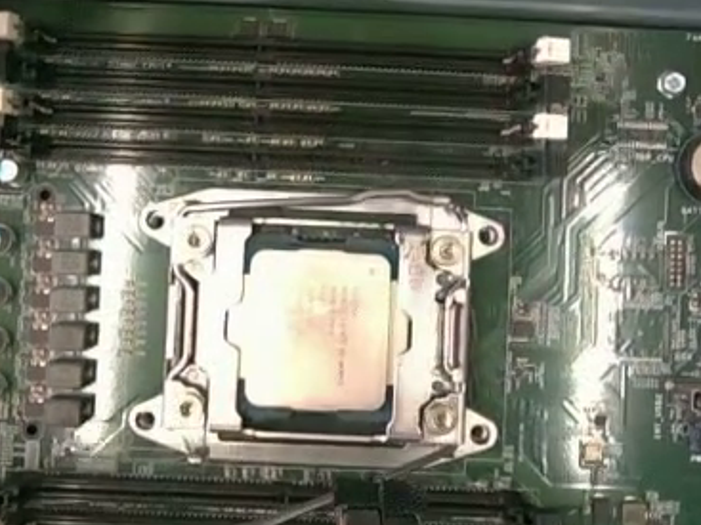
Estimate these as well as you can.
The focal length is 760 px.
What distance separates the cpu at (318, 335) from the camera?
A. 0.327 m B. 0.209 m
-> B.
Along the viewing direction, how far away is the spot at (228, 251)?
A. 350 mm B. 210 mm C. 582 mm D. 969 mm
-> B.
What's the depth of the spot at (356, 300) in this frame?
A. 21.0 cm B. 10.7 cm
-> A.
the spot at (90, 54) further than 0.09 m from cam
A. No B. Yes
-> B.
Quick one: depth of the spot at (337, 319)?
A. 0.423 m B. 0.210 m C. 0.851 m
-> B.
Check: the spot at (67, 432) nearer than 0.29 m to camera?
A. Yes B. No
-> A.
